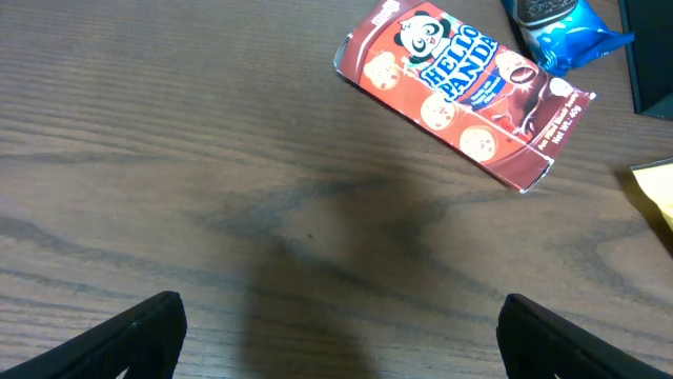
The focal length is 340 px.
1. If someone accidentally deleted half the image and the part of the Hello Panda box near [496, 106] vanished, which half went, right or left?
right
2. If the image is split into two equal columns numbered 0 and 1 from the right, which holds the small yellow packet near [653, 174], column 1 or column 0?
column 0
